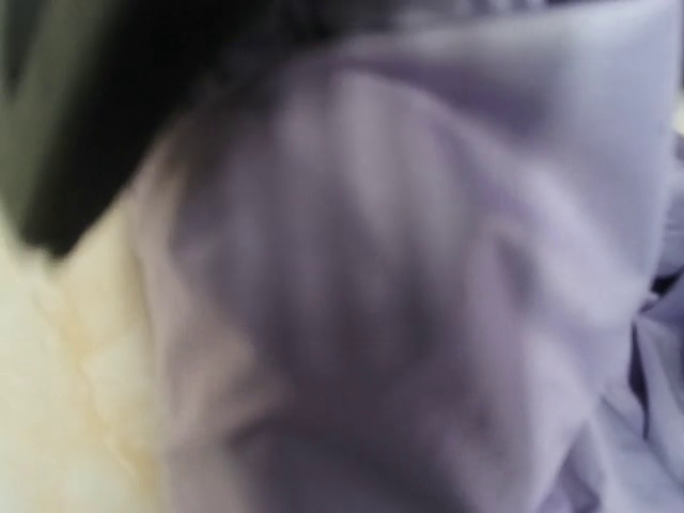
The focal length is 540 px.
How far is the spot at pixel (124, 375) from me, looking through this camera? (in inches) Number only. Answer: 3.4
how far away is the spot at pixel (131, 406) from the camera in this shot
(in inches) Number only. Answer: 3.4
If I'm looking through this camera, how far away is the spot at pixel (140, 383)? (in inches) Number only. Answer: 3.4
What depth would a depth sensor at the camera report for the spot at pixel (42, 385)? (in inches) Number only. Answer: 3.2
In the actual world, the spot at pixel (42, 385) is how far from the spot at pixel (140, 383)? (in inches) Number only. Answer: 0.6
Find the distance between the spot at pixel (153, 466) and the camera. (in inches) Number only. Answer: 3.4
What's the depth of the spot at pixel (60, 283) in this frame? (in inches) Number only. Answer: 3.2
